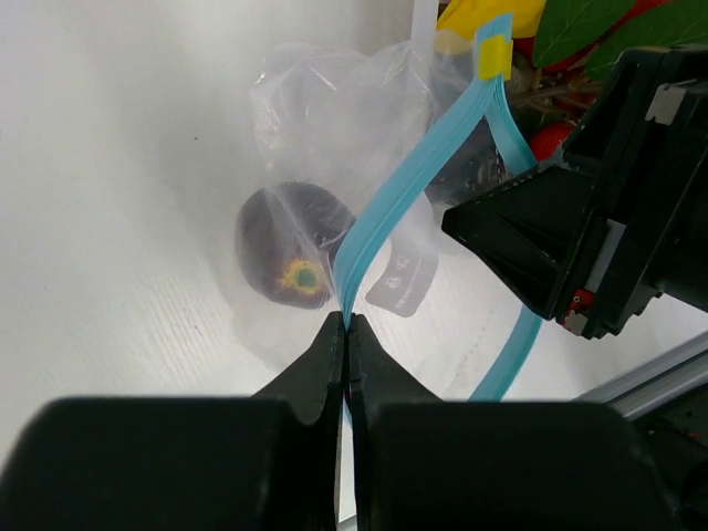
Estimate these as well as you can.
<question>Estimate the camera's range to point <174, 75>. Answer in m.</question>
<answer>0.311 m</answer>
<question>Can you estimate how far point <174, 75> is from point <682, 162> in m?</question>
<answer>0.315 m</answer>
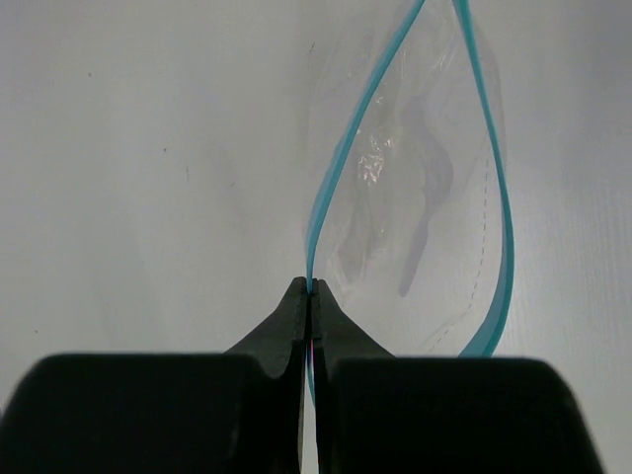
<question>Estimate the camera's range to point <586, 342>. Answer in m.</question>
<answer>0.284 m</answer>
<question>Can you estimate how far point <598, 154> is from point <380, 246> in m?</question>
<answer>0.165 m</answer>
